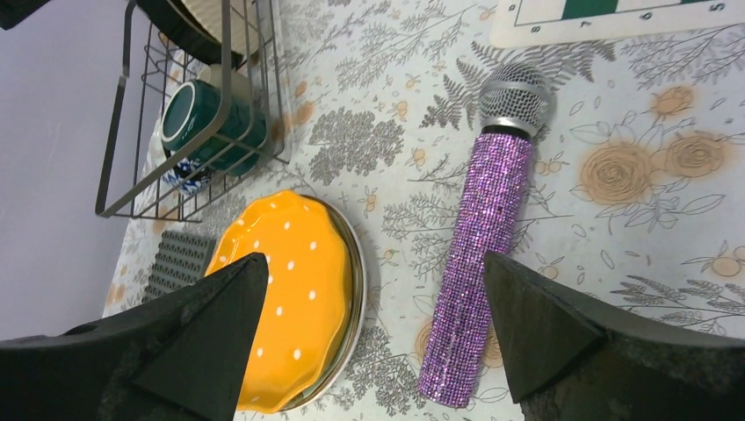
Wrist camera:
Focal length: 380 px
Input: Determine where the purple glitter microphone lies with respect to the gripper's fingertips, reporting x, y, z in cm with camera axes x forward, y right, z down.
Output: (10.2, 9.4, -9.4)
Input: where is the teal mug relative to the camera? answer as x, y, z in cm, using x forward, y right, z down.
Output: (38.2, -18.8, -10.3)
